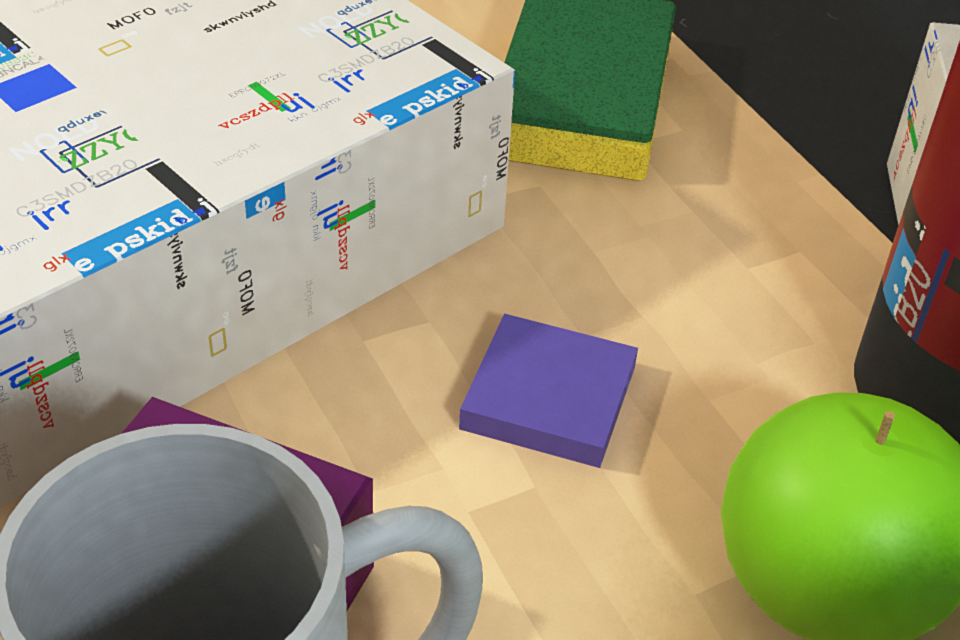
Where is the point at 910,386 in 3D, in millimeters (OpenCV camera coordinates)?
(134, 21, 434)

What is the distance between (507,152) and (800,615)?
0.201 meters

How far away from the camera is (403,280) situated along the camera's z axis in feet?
1.612

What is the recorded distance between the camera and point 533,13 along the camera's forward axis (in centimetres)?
57.9

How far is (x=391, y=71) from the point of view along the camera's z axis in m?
0.463

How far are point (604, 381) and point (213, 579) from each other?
0.531 ft

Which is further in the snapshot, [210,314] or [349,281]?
[349,281]

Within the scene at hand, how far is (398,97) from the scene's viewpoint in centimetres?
45.3

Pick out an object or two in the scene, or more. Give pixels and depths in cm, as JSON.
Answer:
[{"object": "sponge", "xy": [588, 83], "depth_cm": 54.4}]

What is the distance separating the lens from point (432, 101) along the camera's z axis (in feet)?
1.483

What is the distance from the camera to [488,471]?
0.432 m

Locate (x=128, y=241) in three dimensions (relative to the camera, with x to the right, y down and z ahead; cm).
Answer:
(-10.0, -2.2, 39.6)

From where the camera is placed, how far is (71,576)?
304mm

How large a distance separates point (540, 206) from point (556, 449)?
12.4 centimetres

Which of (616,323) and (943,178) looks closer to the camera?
(943,178)

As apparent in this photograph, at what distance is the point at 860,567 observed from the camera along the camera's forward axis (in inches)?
13.77

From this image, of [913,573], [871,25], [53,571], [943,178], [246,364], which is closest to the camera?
[53,571]

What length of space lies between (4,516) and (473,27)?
0.309 metres
